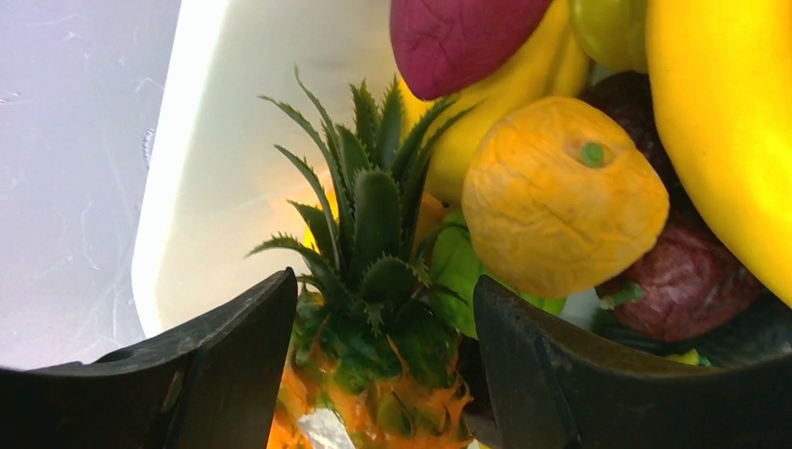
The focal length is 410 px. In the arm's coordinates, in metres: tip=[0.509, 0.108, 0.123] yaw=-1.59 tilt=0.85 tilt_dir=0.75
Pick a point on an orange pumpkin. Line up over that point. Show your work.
Orange pumpkin: at (565, 195)
Spot straight below the gripper: (383, 279)
Offset right in the picture ≈ 0.060 m
Offset up in the picture ≈ 0.040 m
Picture right, in the arm's axes = (cos(yaw), sin(yaw)) = (cos(-1.59), sin(-1.59)) = (-0.019, -1.000)
Picture up, in the arm's axes = (-sin(yaw), cos(yaw)) = (1.000, -0.019)
Move = offset right * picture right + offset up * picture up = 0.060 * (-0.019, -1.000) + 0.040 * (1.000, -0.019) = (0.039, -0.061) m
New position = tip + move = (0.509, 0.108) + (0.039, -0.061) = (0.548, 0.047) m
Length of the move = sqrt(0.039^2 + (-0.061)^2) = 0.072 m
Lined up before moving (within 0.02 m)? 0.072 >= 0.02, so no
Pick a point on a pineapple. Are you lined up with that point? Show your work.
Pineapple: at (372, 351)
Spot straight below the gripper: (383, 279)
Offset right in the picture ≈ 0.005 m (measured parallel to the ground, though from here the point appears left of the landing spot)
Offset up in the picture ≈ -0.021 m
Picture right, in the arm's axes = (cos(yaw), sin(yaw)) = (cos(-1.59), sin(-1.59)) = (-0.019, -1.000)
Picture up, in the arm's axes = (-sin(yaw), cos(yaw)) = (1.000, -0.019)
Move = offset right * picture right + offset up * picture up = 0.005 * (-0.019, -1.000) + (-0.021) * (1.000, -0.019) = (-0.021, -0.005) m
New position = tip + move = (0.509, 0.108) + (-0.021, -0.005) = (0.488, 0.103) m
Length of the move = sqrt((-0.021)^2 + (-0.005)^2) = 0.022 m
Lined up (within 0.02 m)? 0.022 >= 0.02, so no
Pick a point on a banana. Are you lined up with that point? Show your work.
Banana: at (718, 42)
Spot straight below the gripper: (383, 279)
Offset right in the picture ≈ 0.084 m
Offset up in the picture ≈ 0.077 m
Picture right, in the arm's axes = (cos(yaw), sin(yaw)) = (cos(-1.59), sin(-1.59)) = (-0.019, -1.000)
Picture up, in the arm's axes = (-sin(yaw), cos(yaw)) = (1.000, -0.019)
Move = offset right * picture right + offset up * picture up = 0.084 * (-0.019, -1.000) + 0.077 * (1.000, -0.019) = (0.075, -0.085) m
New position = tip + move = (0.509, 0.108) + (0.075, -0.085) = (0.584, 0.023) m
Length of the move = sqrt(0.075^2 + (-0.085)^2) = 0.113 m
Lined up (within 0.02 m)? 0.113 >= 0.02, so no
